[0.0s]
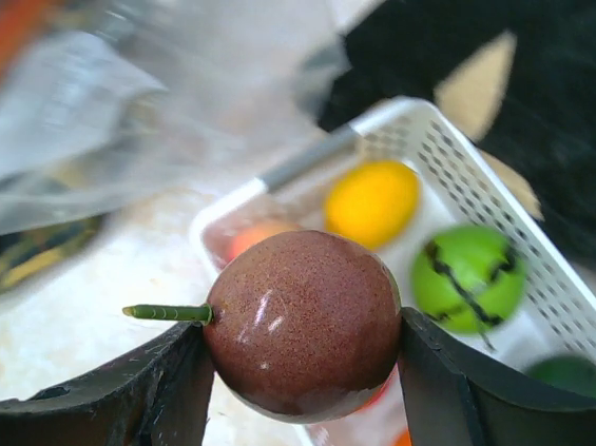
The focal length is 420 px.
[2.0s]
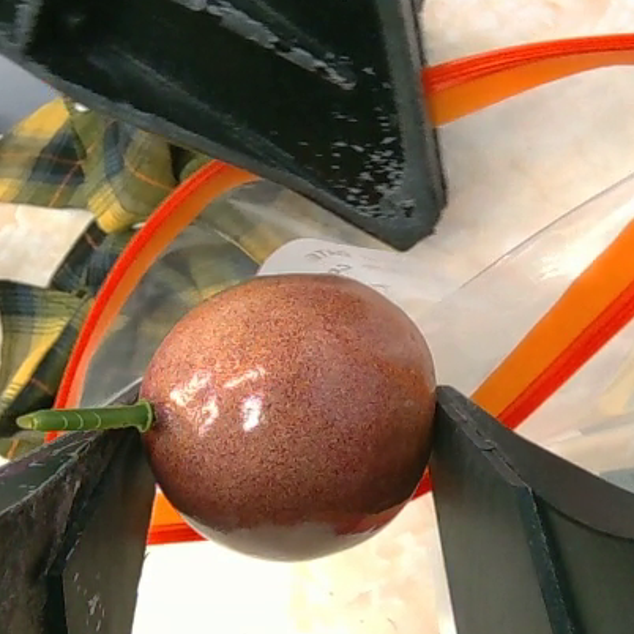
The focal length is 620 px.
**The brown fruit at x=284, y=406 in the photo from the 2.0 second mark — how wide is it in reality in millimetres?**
54

